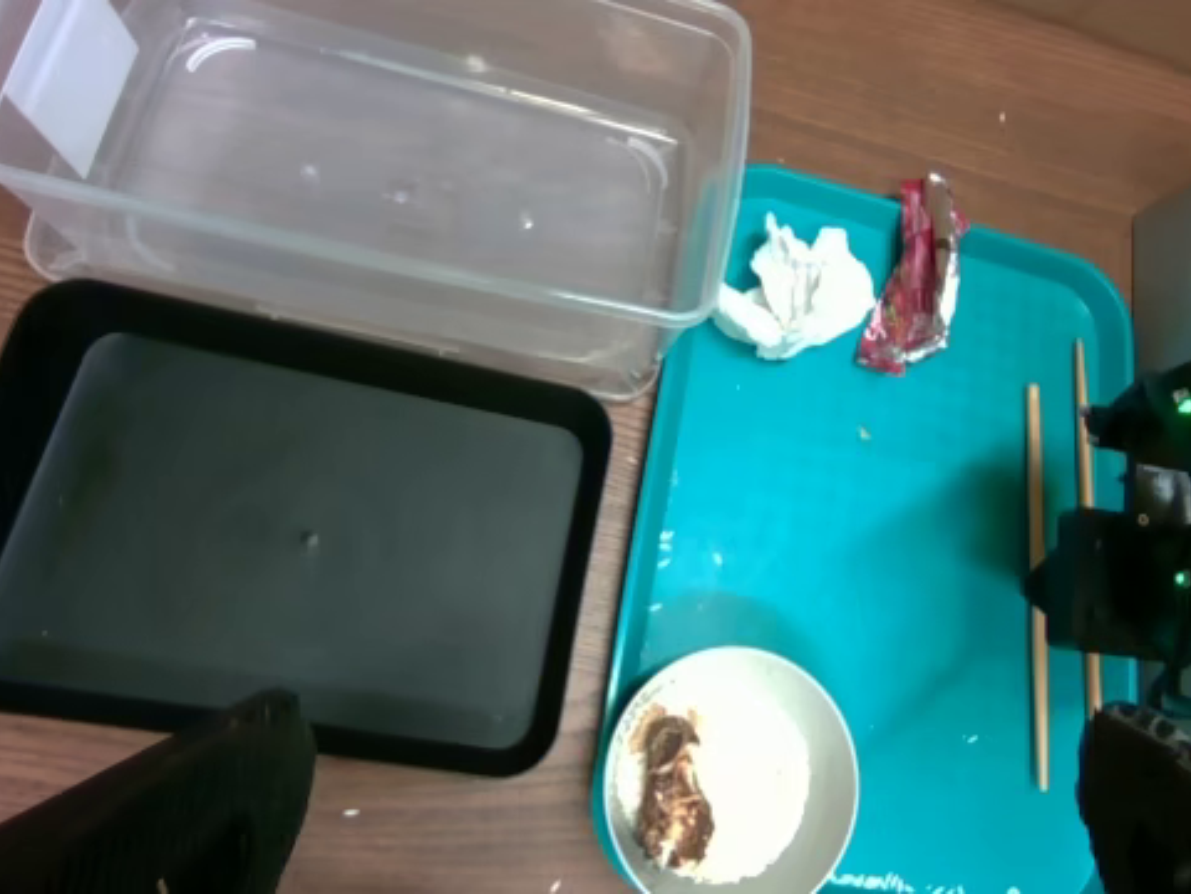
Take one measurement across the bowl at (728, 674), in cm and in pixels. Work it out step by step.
Real size ≈ 12.3 cm
Opposite edges: (606, 769), (857, 769)
Size in pixels = 857 - 606 = 251 px
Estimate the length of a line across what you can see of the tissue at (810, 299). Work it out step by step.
Real size ≈ 7.1 cm
Opposite edges: (753, 262), (853, 326)
Size in pixels = sqrt((853 - 753)^2 + (326 - 262)^2) = 119 px
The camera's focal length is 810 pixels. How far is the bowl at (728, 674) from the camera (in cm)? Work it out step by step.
Depth = focal length * real size / size in pixels = 810 * 12.3 / 251 = 39.7 cm
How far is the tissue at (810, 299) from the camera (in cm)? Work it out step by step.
Depth = focal length * real size / size in pixels = 810 * 7.1 / 119 = 48.3 cm
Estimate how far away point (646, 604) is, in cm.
42.1
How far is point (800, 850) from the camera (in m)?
0.390
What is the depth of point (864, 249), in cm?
51.3
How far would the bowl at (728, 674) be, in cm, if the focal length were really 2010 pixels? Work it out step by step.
Depth = focal length * real size / size in pixels = 2010 * 12.3 / 251 = 98.5 cm
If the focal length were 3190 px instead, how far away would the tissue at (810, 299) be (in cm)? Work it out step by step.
Depth = focal length * real size / size in pixels = 3190 * 7.1 / 119 = 190.3 cm
